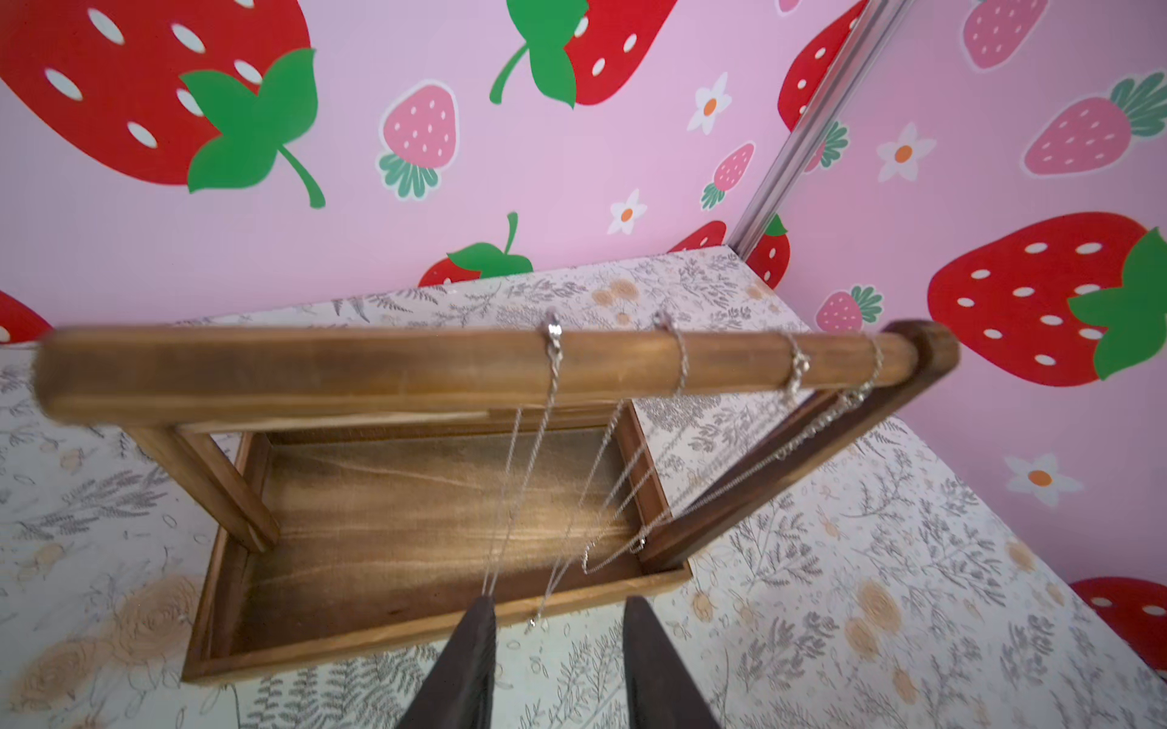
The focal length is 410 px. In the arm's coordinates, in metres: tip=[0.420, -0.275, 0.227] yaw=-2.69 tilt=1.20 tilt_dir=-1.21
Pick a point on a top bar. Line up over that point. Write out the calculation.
Top bar: at (127, 375)
Spot straight below the gripper: (493, 702)
Error right in the image ~ -0.084 m
Error up in the image ~ 0.021 m
Image right, in the arm's axes = (cos(yaw), sin(yaw)) = (cos(-2.69), sin(-2.69)) = (-0.900, -0.436)
Image up, in the arm's axes = (-sin(yaw), cos(yaw)) = (0.436, -0.900)
Move = error right * image right + error up * image up = -0.084 * (-0.900, -0.436) + 0.021 * (0.436, -0.900) = (0.085, 0.018) m
Goal = tip + move = (0.420, -0.275) + (0.085, 0.018) = (0.505, -0.257) m
Distance to move = sqrt(0.085**2 + 0.018**2) = 0.087 m
Already lined up (within 0.02 m)? 0.087 >= 0.02, so no
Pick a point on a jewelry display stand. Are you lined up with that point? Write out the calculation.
Jewelry display stand: at (374, 542)
Spot straight below the gripper: (493, 702)
Error right in the image ~ -0.092 m
Error up in the image ~ 0.083 m
Image right, in the arm's axes = (cos(yaw), sin(yaw)) = (cos(-2.69), sin(-2.69)) = (-0.900, -0.436)
Image up, in the arm's axes = (-sin(yaw), cos(yaw)) = (0.436, -0.900)
Move = error right * image right + error up * image up = -0.092 * (-0.900, -0.436) + 0.083 * (0.436, -0.900) = (0.119, -0.035) m
Goal = tip + move = (0.420, -0.275) + (0.119, -0.035) = (0.539, -0.310) m
Distance to move = sqrt(0.119**2 + (-0.035)**2) = 0.124 m
Lined up (within 0.02 m)? 0.124 >= 0.02, so no
